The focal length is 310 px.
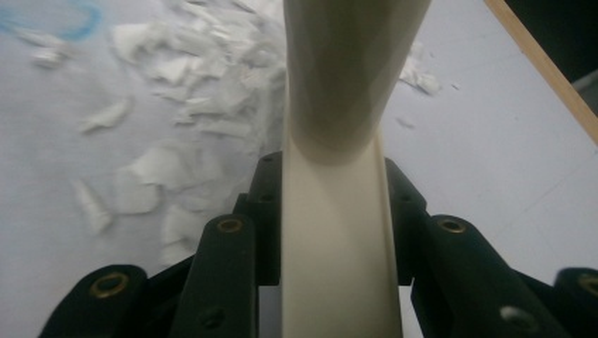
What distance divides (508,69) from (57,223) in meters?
0.365

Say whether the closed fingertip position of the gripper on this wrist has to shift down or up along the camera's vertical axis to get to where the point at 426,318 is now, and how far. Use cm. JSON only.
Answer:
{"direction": "down", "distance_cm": 2.7}

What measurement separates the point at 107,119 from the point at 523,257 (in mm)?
261

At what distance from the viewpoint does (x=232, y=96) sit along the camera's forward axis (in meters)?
0.171

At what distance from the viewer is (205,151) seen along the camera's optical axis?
0.503 ft

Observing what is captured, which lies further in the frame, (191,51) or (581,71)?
(581,71)

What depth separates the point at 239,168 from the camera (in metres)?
0.156

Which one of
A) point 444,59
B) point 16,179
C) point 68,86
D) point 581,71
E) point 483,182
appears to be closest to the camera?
point 16,179

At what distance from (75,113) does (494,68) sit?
328 mm

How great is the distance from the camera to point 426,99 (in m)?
0.232

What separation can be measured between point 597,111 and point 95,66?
1.718 m

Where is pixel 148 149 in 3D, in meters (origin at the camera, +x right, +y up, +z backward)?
(-0.071, 0.009, -0.144)

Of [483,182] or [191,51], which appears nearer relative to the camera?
[191,51]

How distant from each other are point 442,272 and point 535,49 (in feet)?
1.441

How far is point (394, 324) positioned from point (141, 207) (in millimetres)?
113

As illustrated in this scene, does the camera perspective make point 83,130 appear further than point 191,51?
No

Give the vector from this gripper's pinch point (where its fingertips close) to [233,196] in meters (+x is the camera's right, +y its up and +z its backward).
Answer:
(-0.041, -0.007, -0.037)

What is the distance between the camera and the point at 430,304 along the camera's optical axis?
66 millimetres

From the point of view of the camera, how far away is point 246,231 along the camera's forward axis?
2.76 inches

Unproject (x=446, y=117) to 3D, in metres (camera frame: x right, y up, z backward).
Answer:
(0.112, 0.039, -0.231)

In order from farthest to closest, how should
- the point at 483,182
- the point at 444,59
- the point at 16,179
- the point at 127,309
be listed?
the point at 444,59 > the point at 483,182 > the point at 16,179 > the point at 127,309

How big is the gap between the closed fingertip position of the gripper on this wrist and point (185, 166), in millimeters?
72

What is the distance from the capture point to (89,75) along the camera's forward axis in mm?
148

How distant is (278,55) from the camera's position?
0.642 ft

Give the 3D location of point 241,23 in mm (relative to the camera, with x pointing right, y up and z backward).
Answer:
(-36, 94, -197)

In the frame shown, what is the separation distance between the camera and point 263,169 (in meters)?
0.097

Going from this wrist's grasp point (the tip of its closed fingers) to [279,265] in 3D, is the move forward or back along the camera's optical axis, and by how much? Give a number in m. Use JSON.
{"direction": "back", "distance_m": 0.036}
